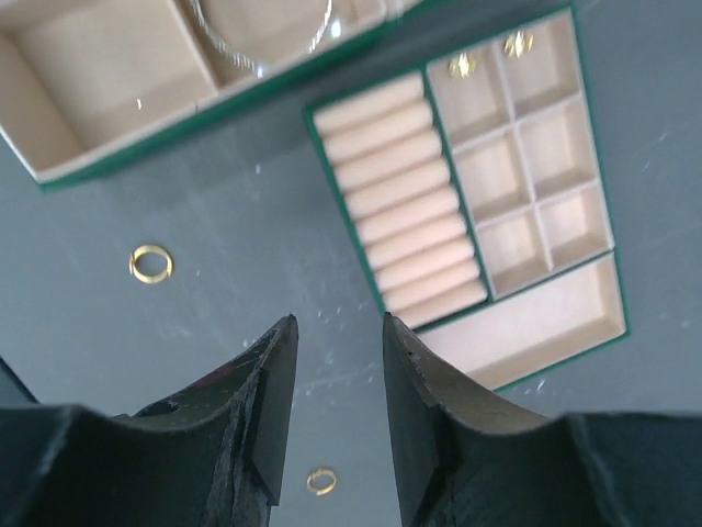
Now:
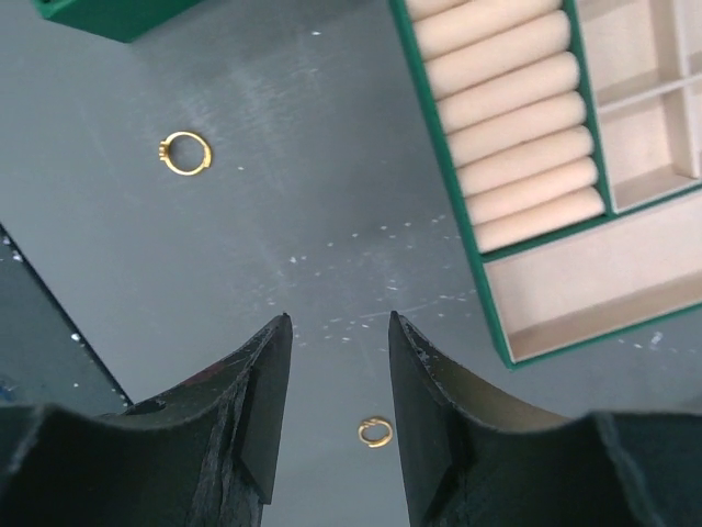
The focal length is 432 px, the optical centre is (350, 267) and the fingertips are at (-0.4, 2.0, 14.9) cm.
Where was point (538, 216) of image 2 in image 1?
[437, 304]
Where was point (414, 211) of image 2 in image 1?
[343, 301]
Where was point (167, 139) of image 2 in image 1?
[135, 253]
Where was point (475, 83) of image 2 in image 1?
[384, 209]
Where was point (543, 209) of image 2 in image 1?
[441, 299]
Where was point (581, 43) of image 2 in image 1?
[458, 179]
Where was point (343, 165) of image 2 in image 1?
[284, 268]
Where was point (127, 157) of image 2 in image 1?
[99, 268]
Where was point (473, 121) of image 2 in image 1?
[384, 236]
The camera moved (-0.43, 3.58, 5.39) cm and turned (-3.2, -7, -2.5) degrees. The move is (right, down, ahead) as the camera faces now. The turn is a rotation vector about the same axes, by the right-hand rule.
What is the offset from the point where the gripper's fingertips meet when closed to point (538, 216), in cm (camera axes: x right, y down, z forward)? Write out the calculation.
Match in image 1: (437, 304)
Lens distortion: small
With the camera's turn undone = (437, 304) rotated by (3.2, 7, 2.5) degrees = (492, 286)
Shift in y = 286 − 216 = 70 px
Pixels from centre = 286 − 267 = 19 px
Depth = (focal length × move down − pixels from centre × move ahead) / shift = (432 × 3.58 − 19 × 5.39) / 70 = (1546.56 − 102.41) / 70 = 1444.15 / 70 = 20.6 cm
Right of the camera = (x − centre x) × depth / focal length = (538 − 350) × 20.6 / 432 = 9.0 cm
Down from the camera = (y − centre y) × depth / focal length = (216 − 267) × 20.6 / 432 = -2.4 cm
Offset = (right, down, depth) − fingertips = (9.0, -2.4, 20.6) − (-0.4, 2.0, 14.9) = (9.4, -4.4, 5.7) cm
Would closing now pinch that exact spot? no
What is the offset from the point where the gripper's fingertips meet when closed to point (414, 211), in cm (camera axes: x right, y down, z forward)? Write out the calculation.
Match in image 1: (343, 301)
Lens distortion: small
With the camera's turn undone = (343, 301) rotated by (3.2, 7, 2.5) degrees = (395, 278)
Shift in y = 278 − 211 = 67 px
Pixels from centre = 278 − 267 = 11 px
Depth = (focal length × move down − pixels from centre × move ahead) / shift = (432 × 3.58 − 11 × 5.39) / 67 = (1546.56 − 59.29) / 67 = 1487.27 / 67 = 22.2 cm
Right of the camera = (x − centre x) × depth / focal length = (414 − 350) × 22.2 / 432 = 3.3 cm
Down from the camera = (y − centre y) × depth / focal length = (211 − 267) × 22.2 / 432 = -2.9 cm
Offset = (right, down, depth) − fingertips = (3.3, -2.9, 22.2) − (-0.4, 2.0, 14.9) = (3.7, -4.9, 7.3) cm
Would closing now pinch that exact spot? no
